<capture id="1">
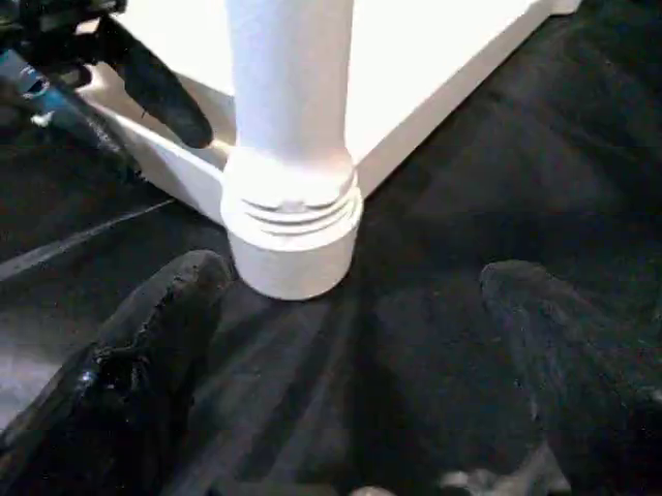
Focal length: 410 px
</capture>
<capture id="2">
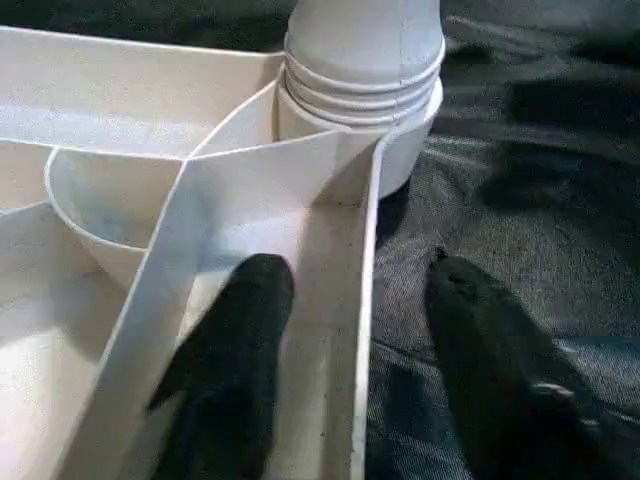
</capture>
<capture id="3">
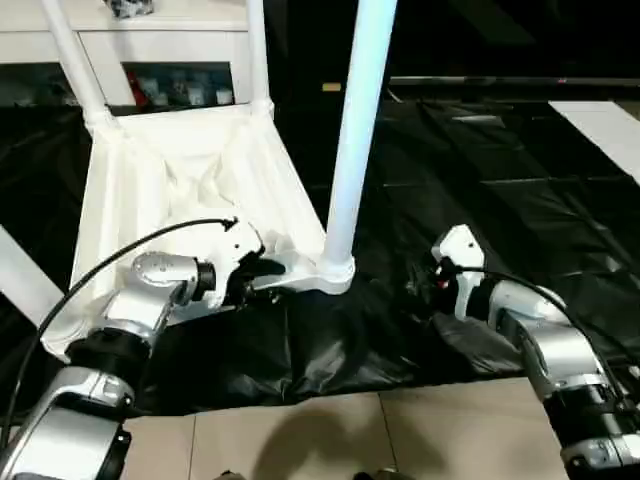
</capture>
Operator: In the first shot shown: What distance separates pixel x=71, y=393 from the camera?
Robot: Its depth is about 5.8 centimeters.
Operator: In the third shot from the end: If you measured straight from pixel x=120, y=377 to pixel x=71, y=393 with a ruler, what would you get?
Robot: 0.7 centimeters
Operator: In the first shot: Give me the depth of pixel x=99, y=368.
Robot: Depth: 6.2 centimeters.
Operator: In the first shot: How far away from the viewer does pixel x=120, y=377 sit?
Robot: About 6.4 centimeters from the camera.
